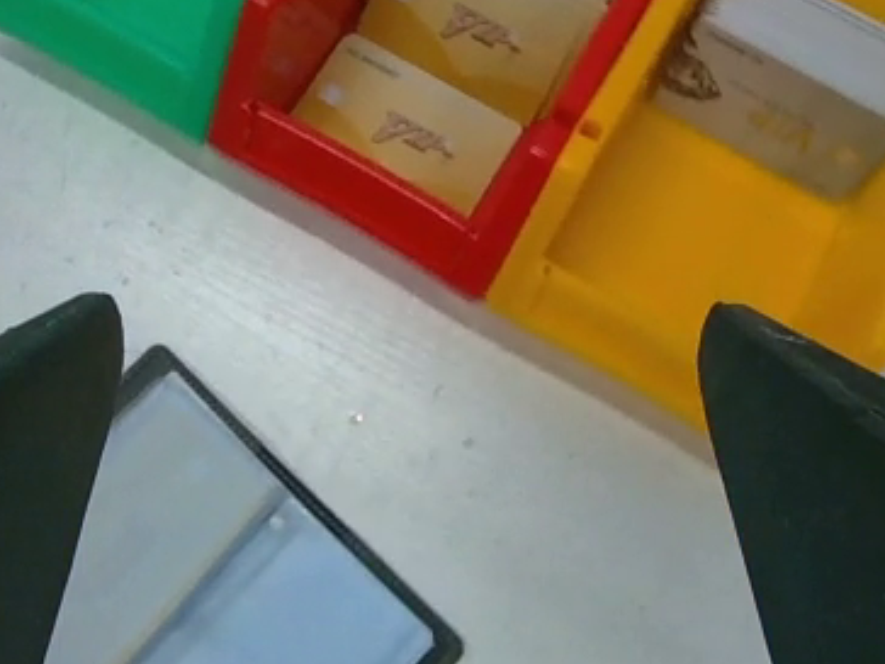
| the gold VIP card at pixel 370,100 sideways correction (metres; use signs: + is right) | -0.021 |
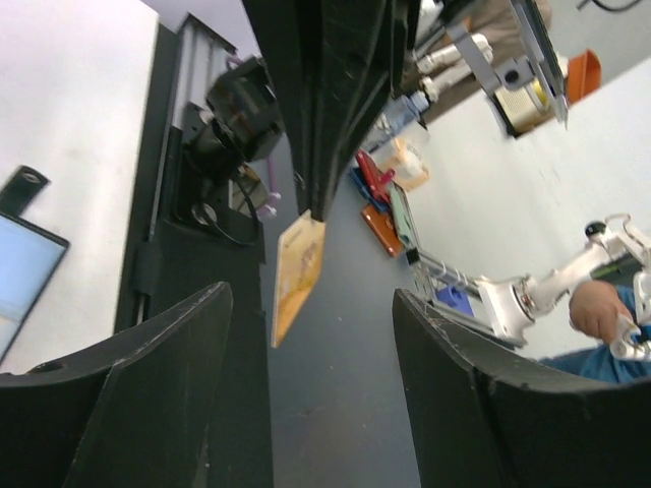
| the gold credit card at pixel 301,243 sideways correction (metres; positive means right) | -0.005 |
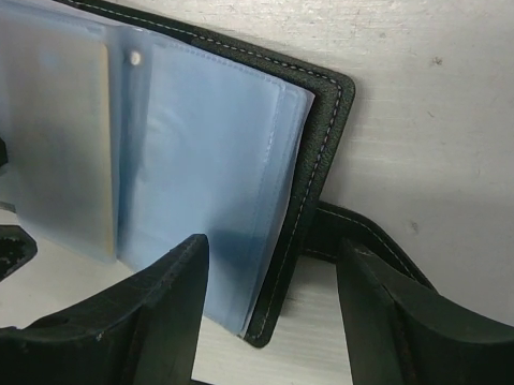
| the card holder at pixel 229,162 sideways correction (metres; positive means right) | -0.014 |
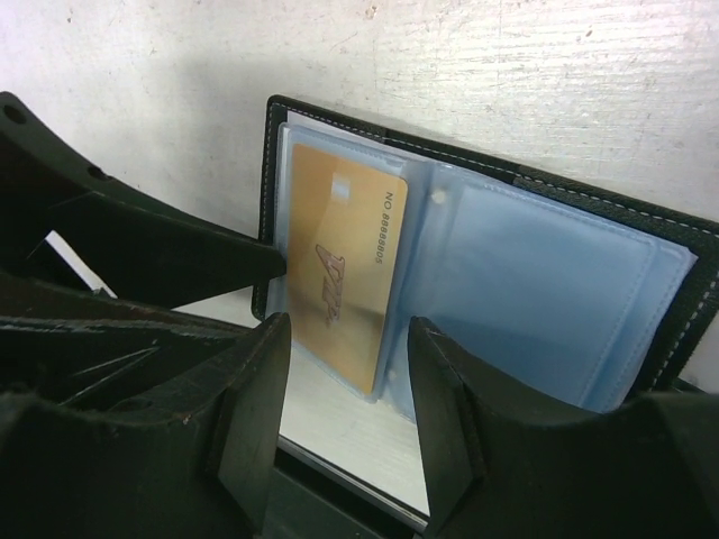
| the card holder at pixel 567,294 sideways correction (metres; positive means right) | 0.060 |
